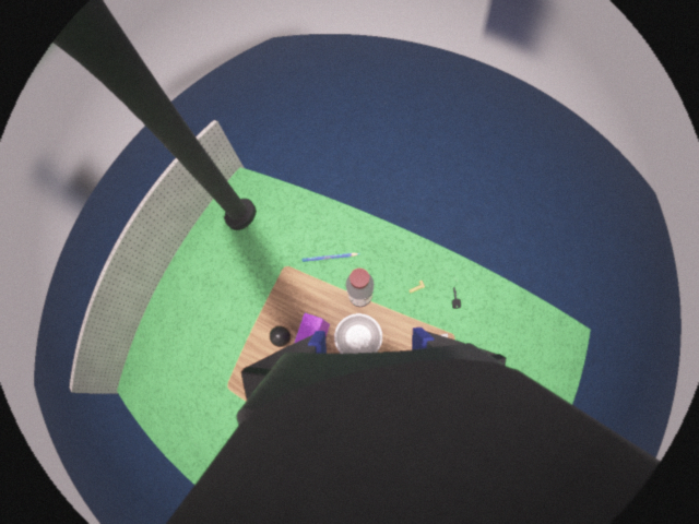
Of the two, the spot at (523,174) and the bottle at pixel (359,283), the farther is the spot at (523,174).
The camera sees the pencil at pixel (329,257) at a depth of 488 millimetres.
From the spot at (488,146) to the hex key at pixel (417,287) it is 1698 millimetres.
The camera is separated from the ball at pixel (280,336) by 399 millimetres.
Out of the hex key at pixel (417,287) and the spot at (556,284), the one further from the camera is the spot at (556,284).
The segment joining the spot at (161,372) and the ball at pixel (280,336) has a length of 393 millimetres.
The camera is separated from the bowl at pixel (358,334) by 429 millimetres.
